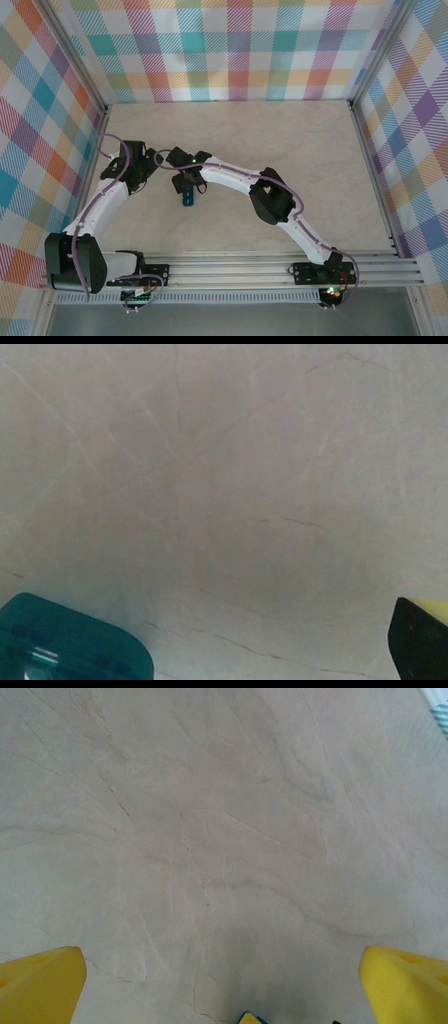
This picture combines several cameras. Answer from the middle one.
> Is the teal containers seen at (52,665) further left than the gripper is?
Yes.
